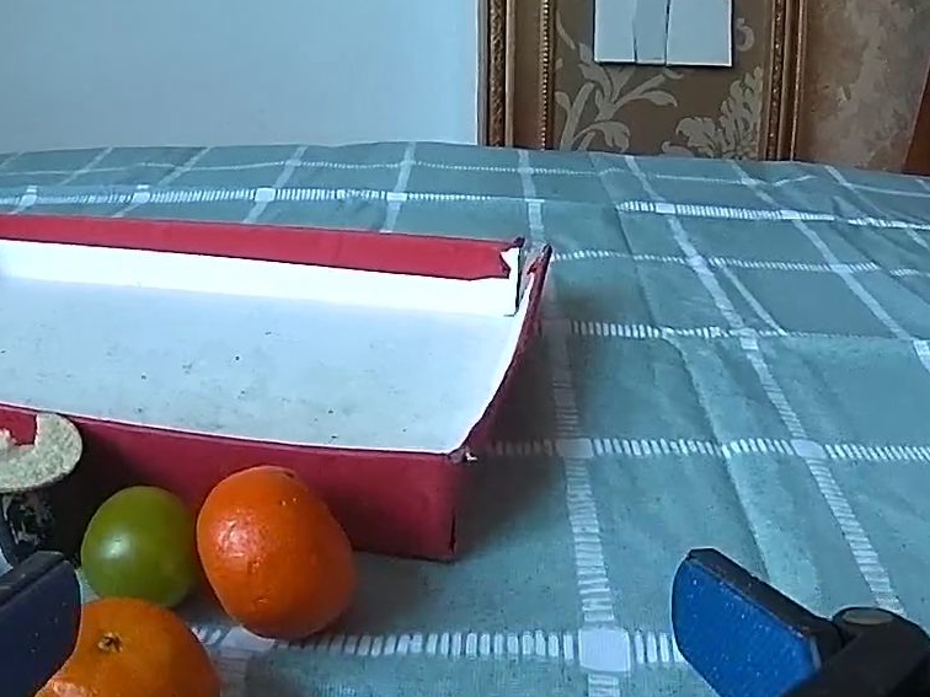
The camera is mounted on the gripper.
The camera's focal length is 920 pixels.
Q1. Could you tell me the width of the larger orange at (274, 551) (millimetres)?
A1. 34 mm

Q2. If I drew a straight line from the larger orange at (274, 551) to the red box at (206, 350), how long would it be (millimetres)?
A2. 190 mm

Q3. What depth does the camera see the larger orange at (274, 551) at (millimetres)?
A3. 211 mm

